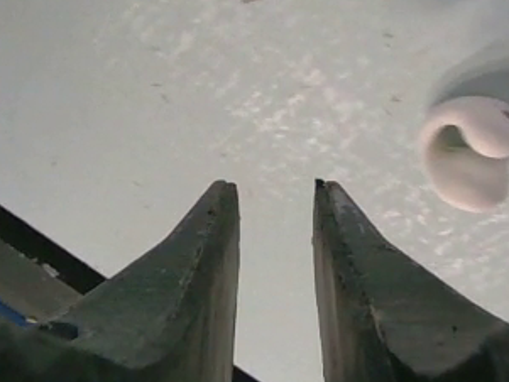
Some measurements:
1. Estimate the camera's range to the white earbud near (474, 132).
16.4 cm
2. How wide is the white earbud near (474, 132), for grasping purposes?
2.1 cm
